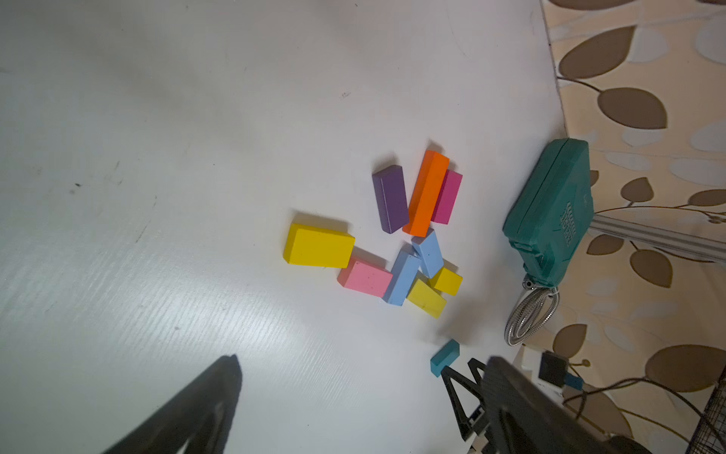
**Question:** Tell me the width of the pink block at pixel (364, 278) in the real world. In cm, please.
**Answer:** Approximately 2.9cm

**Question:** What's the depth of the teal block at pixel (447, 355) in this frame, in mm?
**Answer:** Approximately 422mm

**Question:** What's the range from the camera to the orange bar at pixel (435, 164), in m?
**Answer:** Approximately 0.276m

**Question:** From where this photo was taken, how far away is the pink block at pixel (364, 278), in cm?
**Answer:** Approximately 26.1cm

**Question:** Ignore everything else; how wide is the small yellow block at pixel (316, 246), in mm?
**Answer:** Approximately 31mm

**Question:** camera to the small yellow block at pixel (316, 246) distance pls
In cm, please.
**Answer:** Approximately 21.7cm

